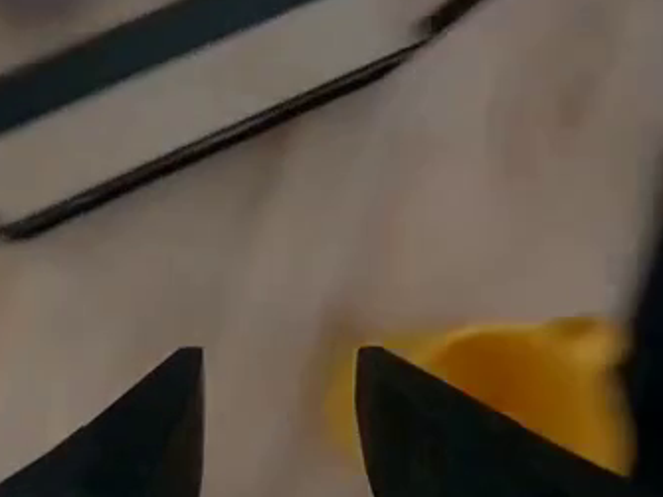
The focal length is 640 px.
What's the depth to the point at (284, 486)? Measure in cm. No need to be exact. 31
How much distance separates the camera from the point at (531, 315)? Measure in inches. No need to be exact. 14
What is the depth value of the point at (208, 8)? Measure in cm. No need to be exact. 13
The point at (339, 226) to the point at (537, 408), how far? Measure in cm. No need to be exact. 12
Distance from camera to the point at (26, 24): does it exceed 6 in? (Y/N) Y
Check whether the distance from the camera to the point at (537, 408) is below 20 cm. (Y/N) N
